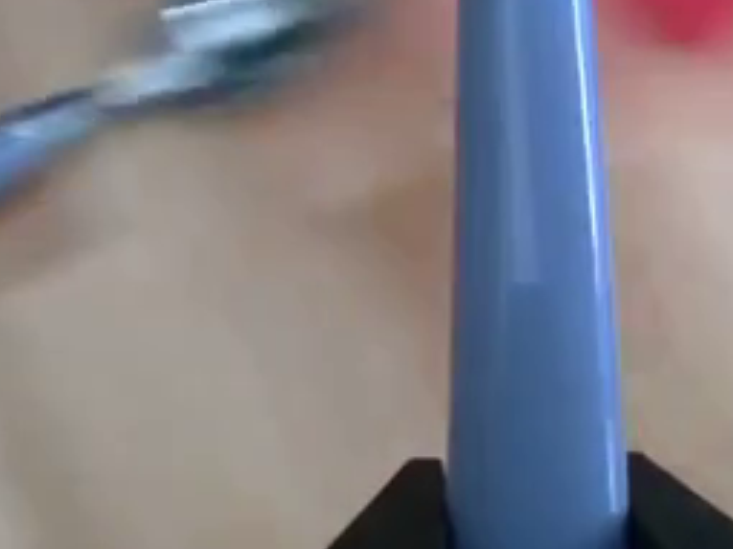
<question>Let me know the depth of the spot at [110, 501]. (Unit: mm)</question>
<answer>192</answer>
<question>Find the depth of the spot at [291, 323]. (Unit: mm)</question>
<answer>205</answer>
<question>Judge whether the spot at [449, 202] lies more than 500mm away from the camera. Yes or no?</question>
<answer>No</answer>
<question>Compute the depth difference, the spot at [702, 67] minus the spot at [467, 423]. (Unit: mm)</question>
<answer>144</answer>
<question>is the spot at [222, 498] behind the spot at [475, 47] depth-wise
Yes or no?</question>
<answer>Yes</answer>
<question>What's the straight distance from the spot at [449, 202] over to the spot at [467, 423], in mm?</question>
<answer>132</answer>
